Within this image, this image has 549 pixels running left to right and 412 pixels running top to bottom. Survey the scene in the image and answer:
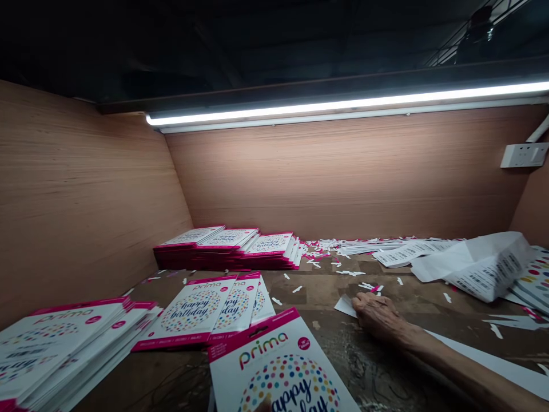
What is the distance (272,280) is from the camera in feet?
1.652

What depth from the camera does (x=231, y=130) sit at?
2.006 ft

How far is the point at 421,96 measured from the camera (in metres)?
0.444

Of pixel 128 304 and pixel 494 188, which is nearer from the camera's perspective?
pixel 128 304

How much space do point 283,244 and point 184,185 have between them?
1.544ft

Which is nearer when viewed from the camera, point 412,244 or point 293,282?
point 293,282

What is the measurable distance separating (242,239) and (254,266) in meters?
0.124

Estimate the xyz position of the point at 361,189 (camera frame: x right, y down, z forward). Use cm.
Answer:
(30.7, -7.7, 60.1)

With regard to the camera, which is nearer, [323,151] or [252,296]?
[252,296]

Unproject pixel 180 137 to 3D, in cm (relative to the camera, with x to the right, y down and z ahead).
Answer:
(-31.2, -30.6, 65.5)

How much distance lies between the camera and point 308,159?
0.602 metres

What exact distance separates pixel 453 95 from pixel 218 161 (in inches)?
29.32

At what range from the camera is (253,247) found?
0.617 metres

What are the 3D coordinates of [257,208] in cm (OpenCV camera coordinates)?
(-6.1, 1.1, 69.9)

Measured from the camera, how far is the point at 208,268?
59.2 cm

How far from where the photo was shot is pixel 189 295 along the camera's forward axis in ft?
1.566

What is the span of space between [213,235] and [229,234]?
53 mm

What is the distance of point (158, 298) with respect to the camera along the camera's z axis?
1.613 feet

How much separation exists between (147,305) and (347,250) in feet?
1.819

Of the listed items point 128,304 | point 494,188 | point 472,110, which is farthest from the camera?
point 494,188

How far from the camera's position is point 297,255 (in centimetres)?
60.5

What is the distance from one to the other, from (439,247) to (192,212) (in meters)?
0.891

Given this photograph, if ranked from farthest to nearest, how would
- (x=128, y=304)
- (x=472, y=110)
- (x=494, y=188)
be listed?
(x=494, y=188) > (x=472, y=110) > (x=128, y=304)
